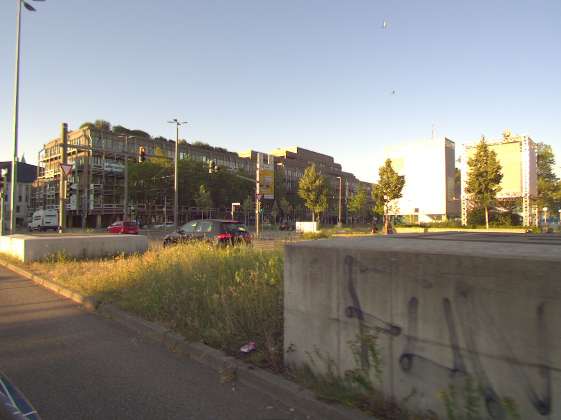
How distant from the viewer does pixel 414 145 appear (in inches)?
2109

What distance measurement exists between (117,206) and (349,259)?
80070 millimetres

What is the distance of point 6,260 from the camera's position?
1076 centimetres

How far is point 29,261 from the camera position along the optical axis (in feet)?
32.9

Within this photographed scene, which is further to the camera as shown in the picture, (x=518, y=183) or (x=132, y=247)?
(x=518, y=183)

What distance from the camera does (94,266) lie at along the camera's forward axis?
31.9 ft

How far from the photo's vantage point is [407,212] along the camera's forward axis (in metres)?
54.2

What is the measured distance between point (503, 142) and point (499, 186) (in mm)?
12295

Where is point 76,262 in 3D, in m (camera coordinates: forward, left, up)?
(10.60, 6.19, -1.54)

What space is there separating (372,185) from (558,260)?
2603 centimetres

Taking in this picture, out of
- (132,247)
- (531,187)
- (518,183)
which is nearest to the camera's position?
(132,247)

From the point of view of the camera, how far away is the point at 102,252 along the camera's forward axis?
37.9 ft

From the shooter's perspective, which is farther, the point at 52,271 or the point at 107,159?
the point at 107,159

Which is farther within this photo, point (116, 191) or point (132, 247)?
point (116, 191)

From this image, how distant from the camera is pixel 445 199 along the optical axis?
5048 cm

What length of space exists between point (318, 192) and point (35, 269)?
24.4m

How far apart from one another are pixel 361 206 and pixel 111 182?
178 feet

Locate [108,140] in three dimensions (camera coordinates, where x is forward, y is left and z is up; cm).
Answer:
(7655, 3767, 1492)

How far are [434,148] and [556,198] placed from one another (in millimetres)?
48878

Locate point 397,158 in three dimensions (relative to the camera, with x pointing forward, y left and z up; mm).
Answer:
(55402, -18550, 8019)

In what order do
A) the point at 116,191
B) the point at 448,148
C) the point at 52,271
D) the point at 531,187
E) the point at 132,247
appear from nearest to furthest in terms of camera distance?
the point at 52,271, the point at 132,247, the point at 531,187, the point at 448,148, the point at 116,191

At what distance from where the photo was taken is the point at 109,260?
1132cm

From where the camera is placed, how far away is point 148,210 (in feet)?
256
